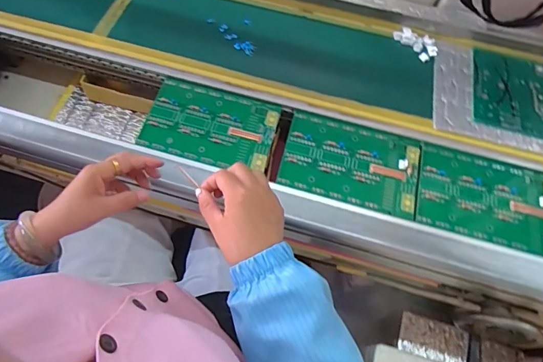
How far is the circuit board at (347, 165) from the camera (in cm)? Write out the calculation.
Endpoints: (284, 145), (417, 182)
Real size ~ 18.7 cm
Size in pixels = sqrt((417 - 284)**2 + (182 - 145)**2) = 138 px
Focal length ~ 410 px
Distance = focal length * real size / size in pixels = 410 * 18.7 / 138 = 55.6 cm
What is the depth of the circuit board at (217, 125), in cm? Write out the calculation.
Endpoints: (148, 110), (272, 144)
Real size ~ 18.2 cm
Size in pixels = sqrt((272 - 148)**2 + (144 - 110)**2) = 129 px
Distance = focal length * real size / size in pixels = 410 * 18.2 / 129 = 57.8 cm
